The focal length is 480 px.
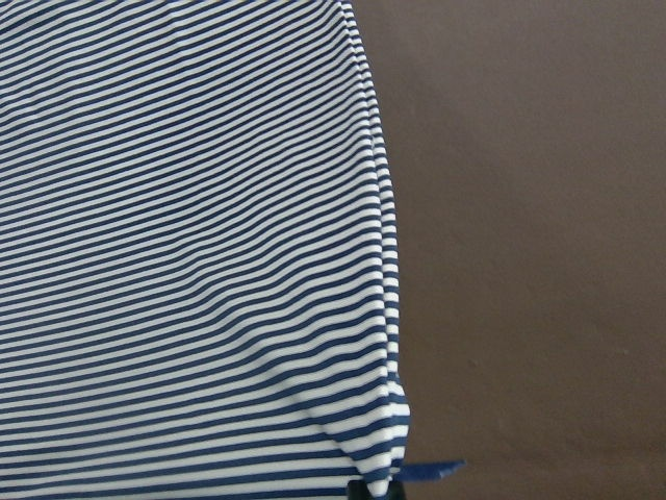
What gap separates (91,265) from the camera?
27.1cm

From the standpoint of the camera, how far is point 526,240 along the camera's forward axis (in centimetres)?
25.6

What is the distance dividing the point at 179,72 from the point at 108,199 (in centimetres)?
9.2

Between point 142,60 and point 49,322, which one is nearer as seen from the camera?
point 49,322

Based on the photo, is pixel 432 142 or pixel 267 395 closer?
pixel 267 395

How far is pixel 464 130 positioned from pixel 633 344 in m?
0.140

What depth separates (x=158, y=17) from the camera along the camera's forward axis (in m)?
0.312

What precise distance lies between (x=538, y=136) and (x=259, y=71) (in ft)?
0.537

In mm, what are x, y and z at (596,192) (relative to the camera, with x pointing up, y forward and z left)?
(29, 248, -135)

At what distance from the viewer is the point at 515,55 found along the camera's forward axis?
256 mm

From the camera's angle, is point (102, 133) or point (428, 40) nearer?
point (428, 40)

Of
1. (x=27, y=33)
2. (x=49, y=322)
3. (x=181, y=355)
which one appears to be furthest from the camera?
(x=27, y=33)

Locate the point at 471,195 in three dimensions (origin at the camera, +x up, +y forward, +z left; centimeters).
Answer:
(2.9, 26.2, -7.5)

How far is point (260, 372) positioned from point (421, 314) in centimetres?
9.8

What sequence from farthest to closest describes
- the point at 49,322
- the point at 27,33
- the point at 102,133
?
1. the point at 27,33
2. the point at 102,133
3. the point at 49,322

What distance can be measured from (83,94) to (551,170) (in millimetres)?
291

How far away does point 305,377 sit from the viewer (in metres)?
0.204

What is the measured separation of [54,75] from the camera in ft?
1.052

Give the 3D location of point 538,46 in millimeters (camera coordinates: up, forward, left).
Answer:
(107, 254, -108)

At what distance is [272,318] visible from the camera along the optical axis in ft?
0.738

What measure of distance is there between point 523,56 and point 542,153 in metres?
0.053

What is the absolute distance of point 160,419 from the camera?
226mm

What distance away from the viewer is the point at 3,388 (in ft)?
0.835
